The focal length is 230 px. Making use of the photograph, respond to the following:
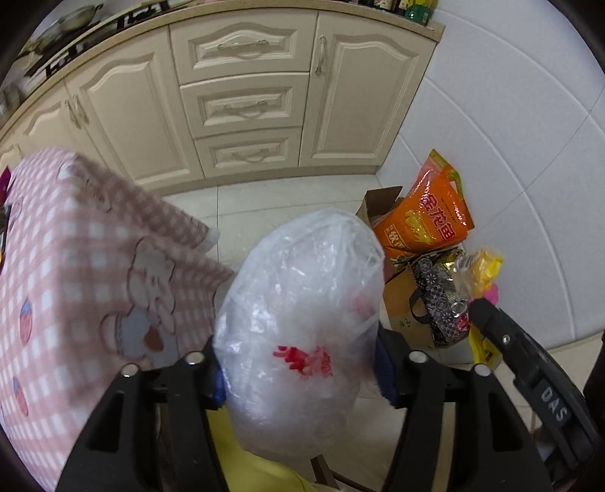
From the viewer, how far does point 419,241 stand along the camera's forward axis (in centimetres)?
70.1

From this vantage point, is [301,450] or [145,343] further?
[145,343]

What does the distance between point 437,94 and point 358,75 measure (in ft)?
0.907

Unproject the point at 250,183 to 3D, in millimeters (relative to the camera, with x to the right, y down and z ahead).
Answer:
(-245, -314, 999)

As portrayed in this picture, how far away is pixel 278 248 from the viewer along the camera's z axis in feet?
0.291

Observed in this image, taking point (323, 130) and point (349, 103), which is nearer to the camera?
point (349, 103)

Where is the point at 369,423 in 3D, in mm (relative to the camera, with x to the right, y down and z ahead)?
(229, 594, 633)

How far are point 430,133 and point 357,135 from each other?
301 millimetres

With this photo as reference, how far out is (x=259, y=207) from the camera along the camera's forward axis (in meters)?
0.954

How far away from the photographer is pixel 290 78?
22.33 inches

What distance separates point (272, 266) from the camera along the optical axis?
0.085 m

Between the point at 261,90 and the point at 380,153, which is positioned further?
the point at 380,153

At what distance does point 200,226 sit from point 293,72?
546 mm

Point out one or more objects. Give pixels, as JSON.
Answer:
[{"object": "pink checked cloth", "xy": [76, 246]}, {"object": "puffy clear plastic bag", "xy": [302, 302]}]

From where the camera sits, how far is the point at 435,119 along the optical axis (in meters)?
0.607

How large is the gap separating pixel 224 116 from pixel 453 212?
0.801 m

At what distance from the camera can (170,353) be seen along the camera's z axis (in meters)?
0.158

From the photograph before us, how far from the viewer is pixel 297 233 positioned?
0.302ft
